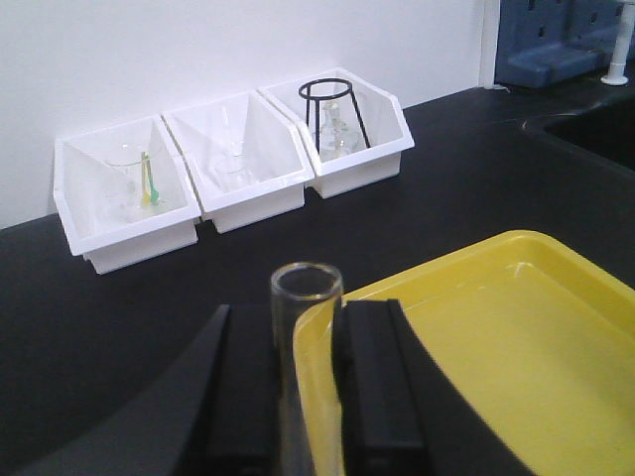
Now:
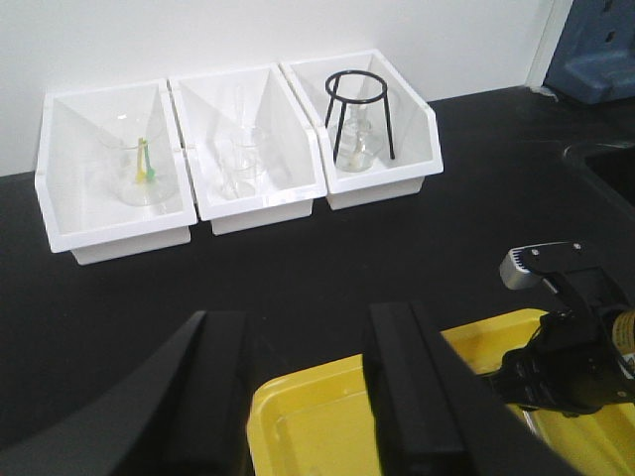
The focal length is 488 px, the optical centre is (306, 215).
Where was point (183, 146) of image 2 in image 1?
[181, 153]
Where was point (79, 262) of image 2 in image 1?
[98, 271]
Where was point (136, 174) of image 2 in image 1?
[141, 197]
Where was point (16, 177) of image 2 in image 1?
[32, 222]
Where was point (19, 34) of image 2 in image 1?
[29, 86]
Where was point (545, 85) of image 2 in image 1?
[496, 83]
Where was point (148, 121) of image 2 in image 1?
[147, 151]
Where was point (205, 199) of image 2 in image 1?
[206, 194]
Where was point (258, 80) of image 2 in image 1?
[240, 105]
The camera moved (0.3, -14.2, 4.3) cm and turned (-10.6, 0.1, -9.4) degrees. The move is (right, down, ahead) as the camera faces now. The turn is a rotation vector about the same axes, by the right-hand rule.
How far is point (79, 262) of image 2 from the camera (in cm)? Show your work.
Same point in image 1: (98, 271)
Lens distortion: small
With the camera's turn undone = (98, 271) rotated by (10.6, -0.1, 9.4) degrees = (98, 146)
Parallax in y = 146 - 262 = -116 px
Pixels from centre = 146 - 215 = -69 px
Depth = (focal length × move down - pixels from centre × move ahead) / parallax = (488 × (-14.2) - (-69) × 4.3) / (-116) = (-6929.6 - (-296.7)) / (-116) = -6632.9 / (-116) = 57.2 cm
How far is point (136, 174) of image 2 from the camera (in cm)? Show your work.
Same point in image 1: (141, 197)
Lens distortion: small
With the camera's turn undone = (141, 197) rotated by (10.6, -0.1, 9.4) degrees = (148, 77)
Parallax in y = 77 - 174 = -97 px
Pixels from centre = 77 - 215 = -138 px
Depth = (focal length × move down - pixels from centre × move ahead) / parallax = (488 × (-14.2) - (-138) × 4.3) / (-97) = (-6929.6 - (-593.4)) / (-97) = -6336.2 / (-97) = 65.3 cm
